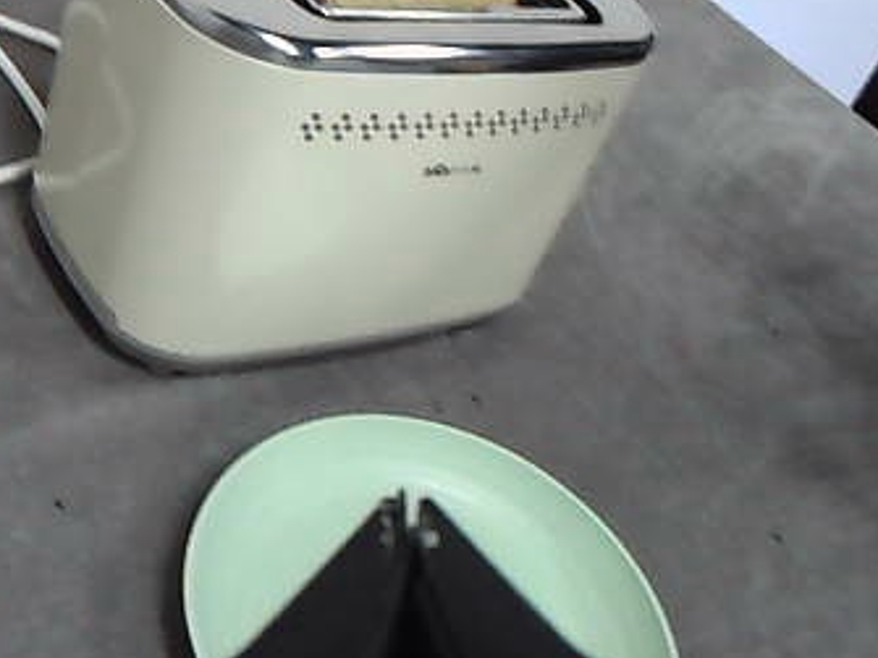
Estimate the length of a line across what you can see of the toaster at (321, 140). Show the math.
Physical size ≈ 24.6 cm
Endpoints: (51, 91), (579, 187)
Apparent size = sqrt((579 - 51)^2 + (187 - 91)^2) = 537 px
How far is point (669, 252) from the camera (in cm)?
77.1
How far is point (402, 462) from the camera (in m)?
0.523
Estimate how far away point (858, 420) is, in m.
0.696
